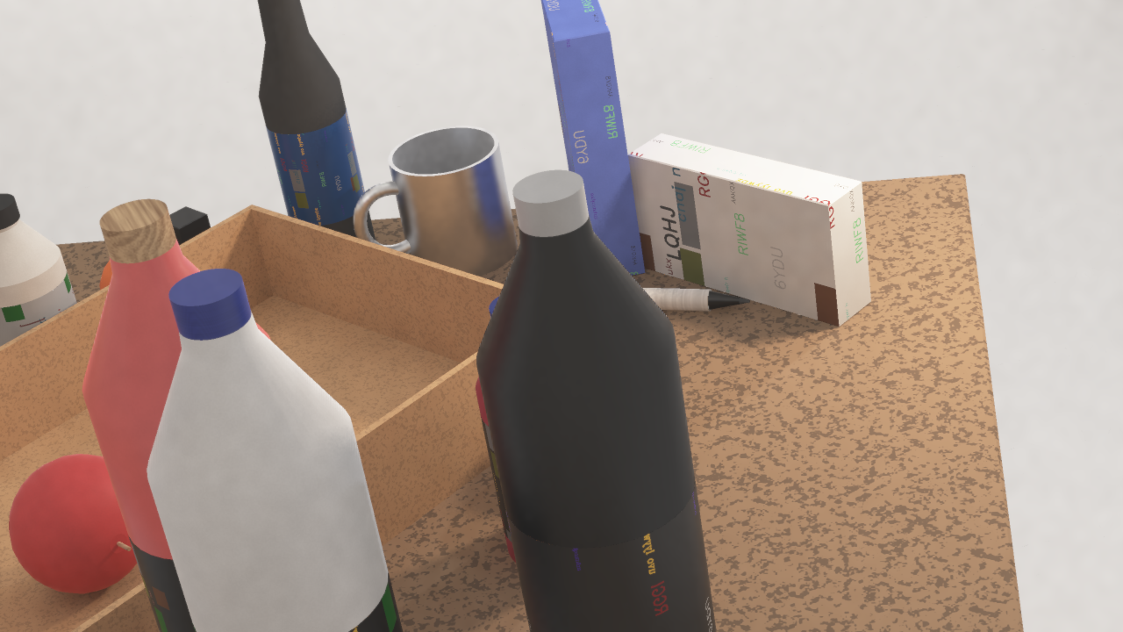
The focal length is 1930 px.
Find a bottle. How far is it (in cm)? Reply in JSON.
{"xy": [261, 481], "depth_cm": 77.7}
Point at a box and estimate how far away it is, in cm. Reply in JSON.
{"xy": [752, 227], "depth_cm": 128.4}
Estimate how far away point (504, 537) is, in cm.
112.7
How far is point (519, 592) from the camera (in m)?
1.080
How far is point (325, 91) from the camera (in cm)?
138.5
